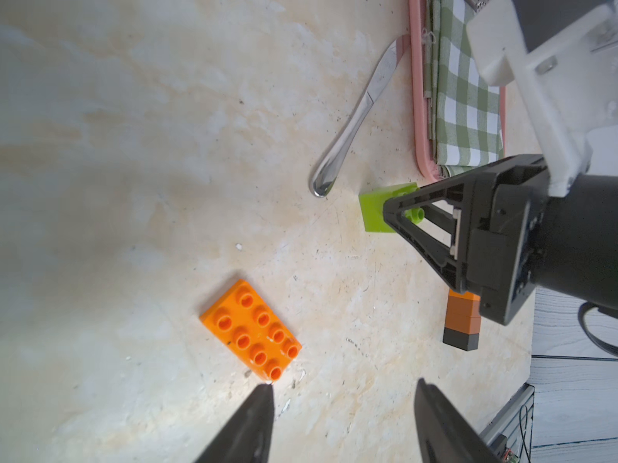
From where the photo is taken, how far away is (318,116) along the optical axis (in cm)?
19.7

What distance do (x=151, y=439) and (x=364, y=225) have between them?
0.190 metres

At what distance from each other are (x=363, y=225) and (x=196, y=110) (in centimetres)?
14.3

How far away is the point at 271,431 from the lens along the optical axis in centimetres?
8.9

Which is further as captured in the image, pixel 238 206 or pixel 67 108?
pixel 238 206

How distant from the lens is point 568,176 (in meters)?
0.098

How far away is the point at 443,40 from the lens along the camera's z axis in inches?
9.84

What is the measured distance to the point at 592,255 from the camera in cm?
8.8

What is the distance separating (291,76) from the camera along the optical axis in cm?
18.5

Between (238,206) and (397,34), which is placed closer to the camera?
(238,206)

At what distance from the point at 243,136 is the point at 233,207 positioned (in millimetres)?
42

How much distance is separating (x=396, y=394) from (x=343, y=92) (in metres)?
0.275

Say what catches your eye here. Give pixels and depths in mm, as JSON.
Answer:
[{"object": "long orange brick", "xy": [250, 329], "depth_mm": 162}]

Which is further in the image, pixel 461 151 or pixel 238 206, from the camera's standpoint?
pixel 461 151

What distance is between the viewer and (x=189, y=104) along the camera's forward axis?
151 millimetres

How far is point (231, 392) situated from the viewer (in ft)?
0.542

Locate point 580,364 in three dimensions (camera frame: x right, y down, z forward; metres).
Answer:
(0.586, 0.268, 0.480)

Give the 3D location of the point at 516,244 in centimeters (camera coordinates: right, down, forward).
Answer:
(8.9, 0.5, 10.1)
